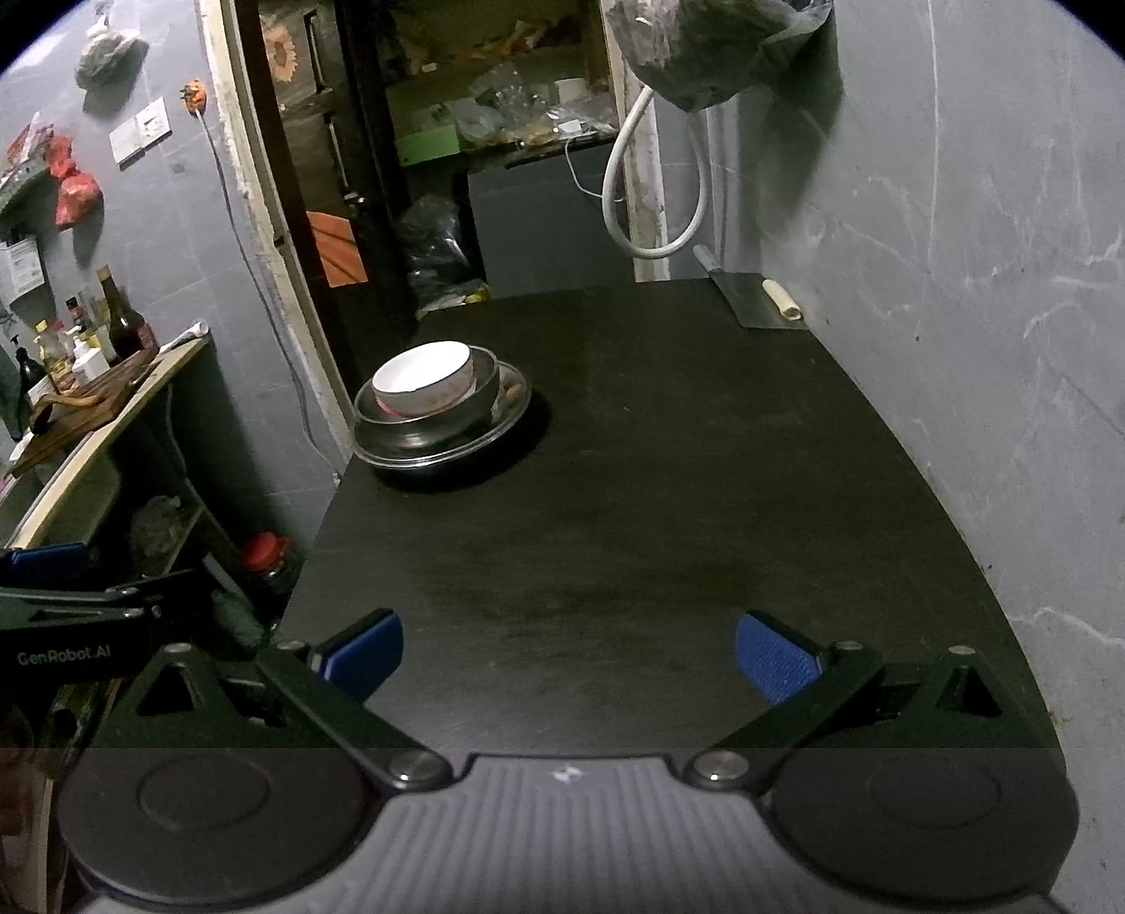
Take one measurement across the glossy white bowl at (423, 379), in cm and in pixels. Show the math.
Real span ≈ 8.1 cm
Edges: (377, 398), (472, 360)
Span in pixels = √((472 − 377)² + (398 − 360)²) = 102 px
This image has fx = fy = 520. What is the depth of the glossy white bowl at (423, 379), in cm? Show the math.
Depth = focal length × real span / span in pixels = 520 × 8.1 / 102 = 41.3 cm
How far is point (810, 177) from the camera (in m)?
0.431
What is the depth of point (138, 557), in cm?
91.9
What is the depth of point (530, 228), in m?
1.191
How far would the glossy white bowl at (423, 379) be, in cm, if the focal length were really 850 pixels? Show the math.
Depth = focal length × real span / span in pixels = 850 × 8.1 / 102 = 67.5 cm
